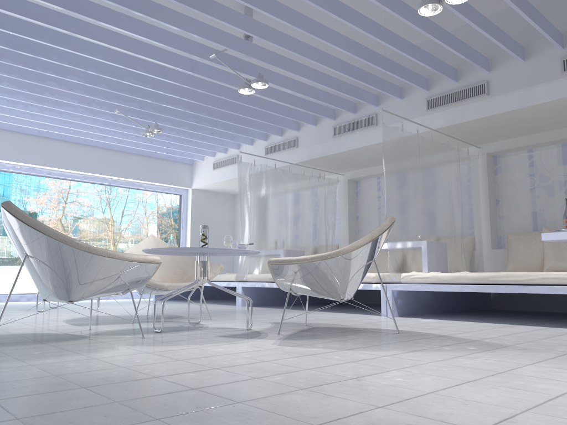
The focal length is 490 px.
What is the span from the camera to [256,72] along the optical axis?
5218mm

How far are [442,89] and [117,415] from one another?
5.09 meters

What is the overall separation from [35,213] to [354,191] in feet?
18.8

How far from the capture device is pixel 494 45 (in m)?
5.04

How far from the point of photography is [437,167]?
5.38 meters

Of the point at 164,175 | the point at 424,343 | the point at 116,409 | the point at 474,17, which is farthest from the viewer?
the point at 164,175

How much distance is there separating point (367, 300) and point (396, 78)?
3.15 m

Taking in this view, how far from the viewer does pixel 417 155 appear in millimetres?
5094

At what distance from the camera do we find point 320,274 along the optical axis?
9.71 ft

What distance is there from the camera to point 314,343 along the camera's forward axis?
2604 mm

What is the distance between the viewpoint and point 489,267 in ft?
19.3

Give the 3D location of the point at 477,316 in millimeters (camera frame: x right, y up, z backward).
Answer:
(1836, -982, -4645)

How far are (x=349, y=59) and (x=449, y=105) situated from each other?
1491 mm

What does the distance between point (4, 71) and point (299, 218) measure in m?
3.97

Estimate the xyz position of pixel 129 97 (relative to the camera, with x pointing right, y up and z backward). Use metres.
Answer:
(-1.91, 1.43, -6.09)

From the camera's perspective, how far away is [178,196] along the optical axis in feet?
35.9

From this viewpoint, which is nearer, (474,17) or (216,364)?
(216,364)

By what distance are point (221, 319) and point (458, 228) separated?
2.92 m

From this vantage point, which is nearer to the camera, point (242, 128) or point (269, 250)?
point (269, 250)

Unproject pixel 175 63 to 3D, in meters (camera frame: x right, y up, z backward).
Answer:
(-1.09, 1.50, -4.95)

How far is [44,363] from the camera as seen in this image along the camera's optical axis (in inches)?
77.9

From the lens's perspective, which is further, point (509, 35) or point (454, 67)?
point (454, 67)

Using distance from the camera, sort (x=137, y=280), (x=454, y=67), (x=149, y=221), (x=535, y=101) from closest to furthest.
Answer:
(x=137, y=280) → (x=535, y=101) → (x=454, y=67) → (x=149, y=221)
